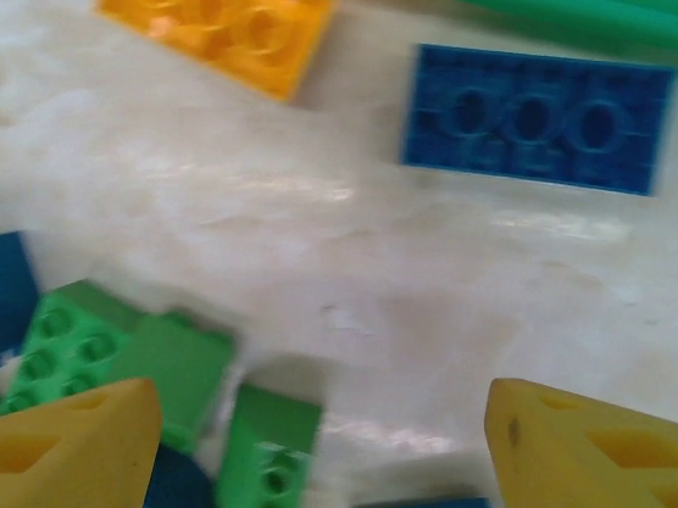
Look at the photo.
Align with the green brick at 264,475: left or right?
That's left.
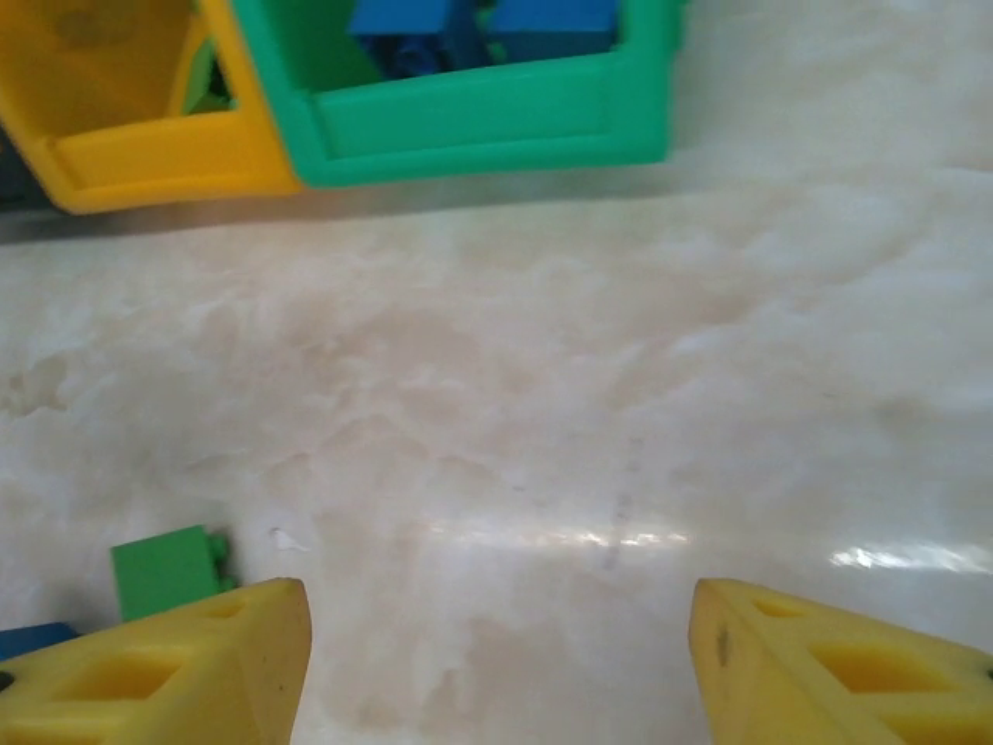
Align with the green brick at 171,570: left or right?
That's left.
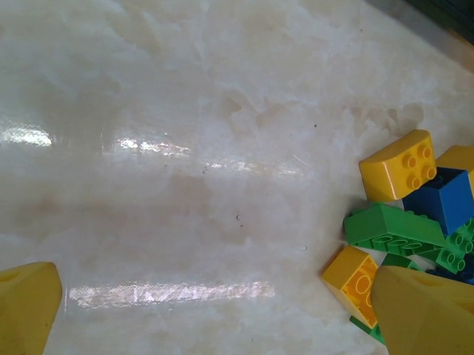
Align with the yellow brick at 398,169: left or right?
That's right.
